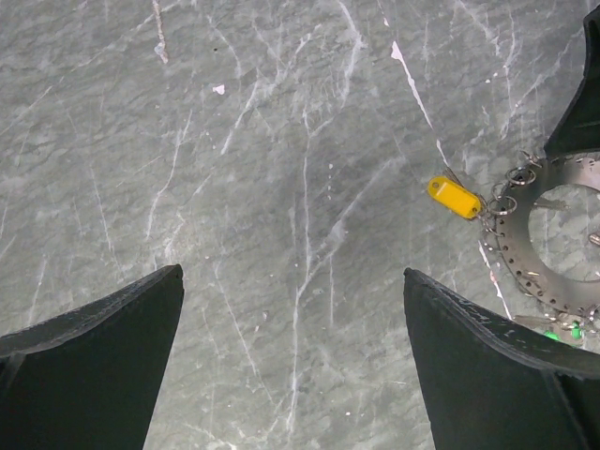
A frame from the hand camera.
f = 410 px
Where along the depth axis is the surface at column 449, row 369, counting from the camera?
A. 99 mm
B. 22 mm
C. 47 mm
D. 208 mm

A.

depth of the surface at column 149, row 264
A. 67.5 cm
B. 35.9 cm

B.

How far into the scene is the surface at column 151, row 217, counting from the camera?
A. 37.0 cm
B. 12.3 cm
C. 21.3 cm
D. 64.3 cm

A.

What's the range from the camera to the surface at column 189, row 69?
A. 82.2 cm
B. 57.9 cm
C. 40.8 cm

C.

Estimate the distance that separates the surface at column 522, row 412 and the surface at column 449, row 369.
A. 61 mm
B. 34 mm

B.

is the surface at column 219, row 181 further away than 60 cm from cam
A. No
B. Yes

A.

